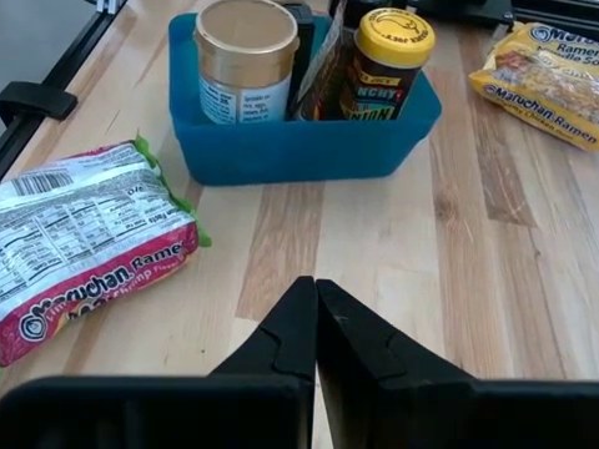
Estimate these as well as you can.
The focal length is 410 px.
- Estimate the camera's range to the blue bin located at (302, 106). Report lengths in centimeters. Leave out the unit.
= 27.6
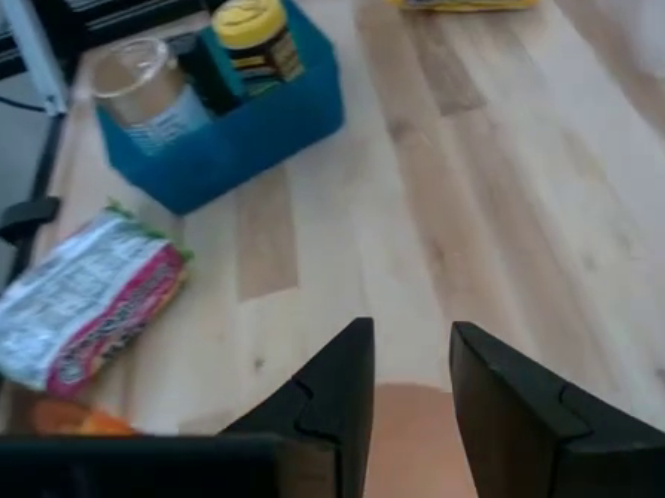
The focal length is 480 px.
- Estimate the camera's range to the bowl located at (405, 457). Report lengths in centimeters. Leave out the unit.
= 25.6
